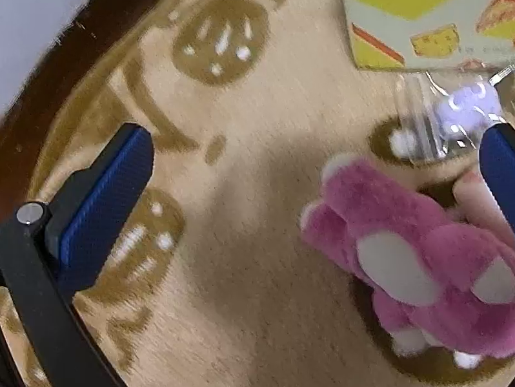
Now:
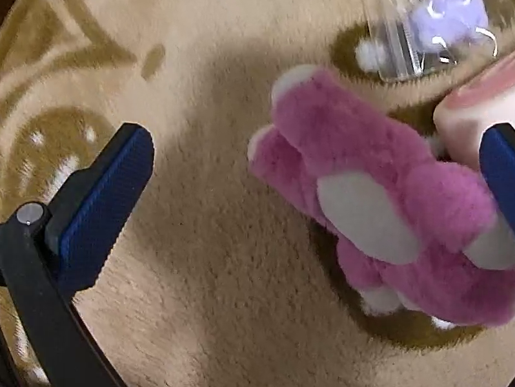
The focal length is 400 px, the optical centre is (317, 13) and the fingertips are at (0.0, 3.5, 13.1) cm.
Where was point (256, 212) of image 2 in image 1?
[305, 271]
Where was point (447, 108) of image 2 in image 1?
[465, 183]
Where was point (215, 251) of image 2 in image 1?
[269, 304]
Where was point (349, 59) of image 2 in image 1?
[384, 148]
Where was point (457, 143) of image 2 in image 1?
[473, 211]
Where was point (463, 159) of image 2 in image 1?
[477, 222]
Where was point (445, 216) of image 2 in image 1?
[457, 263]
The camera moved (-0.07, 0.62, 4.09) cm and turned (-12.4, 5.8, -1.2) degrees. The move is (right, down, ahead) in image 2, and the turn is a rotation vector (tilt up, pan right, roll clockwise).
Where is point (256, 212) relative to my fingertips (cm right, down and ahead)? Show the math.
Same point in image 1: (305, 271)
Lens distortion: too large to triangulate
Depth: about 15.7 cm
Right of the camera: about -2.6 cm
Down from the camera: about 8.6 cm
From the fingertips = (right, down, depth) - fingertips = (-2.6, 8.6, 15.7) - (0.0, 3.5, 13.1) = (-2.6, 5.1, 2.6) cm
Would the fingertips close on that exact spot? no
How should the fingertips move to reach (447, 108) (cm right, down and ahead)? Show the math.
Same point in image 1: (465, 183)
Lens distortion: too large to triangulate
Depth: about 14.5 cm
Right of the camera: about 5.0 cm
Down from the camera: about 3.7 cm
From the fingertips = (right, down, depth) - fingertips = (5.0, 3.7, 14.5) - (0.0, 3.5, 13.1) = (5.0, 0.2, 1.4) cm
Would the fingertips close on that exact spot? no
